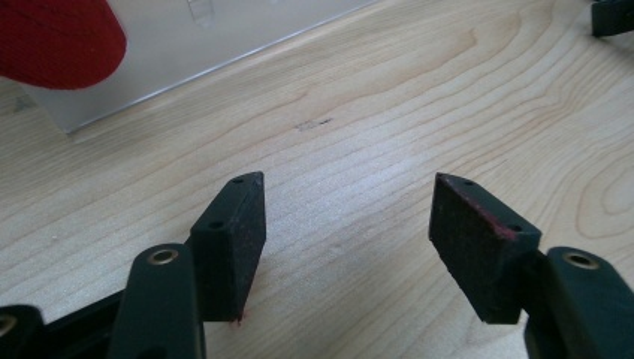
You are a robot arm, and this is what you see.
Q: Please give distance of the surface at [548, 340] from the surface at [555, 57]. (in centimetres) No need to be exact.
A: 26 centimetres
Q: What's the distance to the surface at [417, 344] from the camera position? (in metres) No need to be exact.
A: 0.16 metres
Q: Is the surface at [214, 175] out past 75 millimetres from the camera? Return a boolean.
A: true
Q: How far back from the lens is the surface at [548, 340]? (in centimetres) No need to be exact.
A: 6 centimetres
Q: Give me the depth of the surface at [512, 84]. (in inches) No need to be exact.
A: 9 inches
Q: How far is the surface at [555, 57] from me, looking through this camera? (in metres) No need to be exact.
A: 0.25 metres
